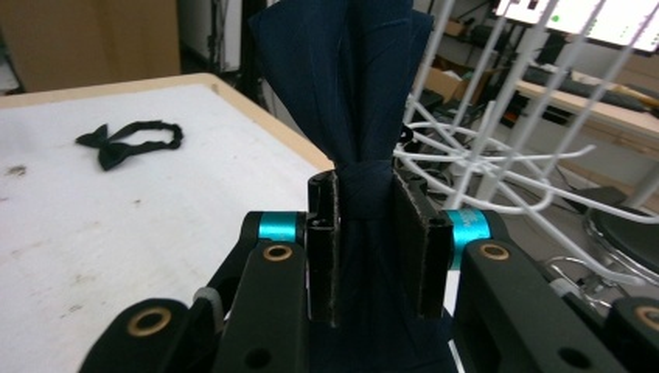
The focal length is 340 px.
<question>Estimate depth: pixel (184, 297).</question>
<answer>Roughly 0.323 m</answer>
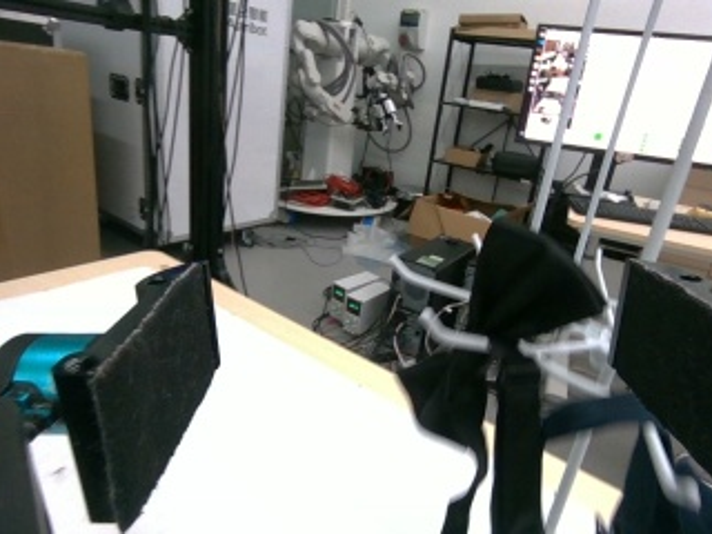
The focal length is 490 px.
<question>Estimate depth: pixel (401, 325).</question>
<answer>Roughly 1.809 m</answer>
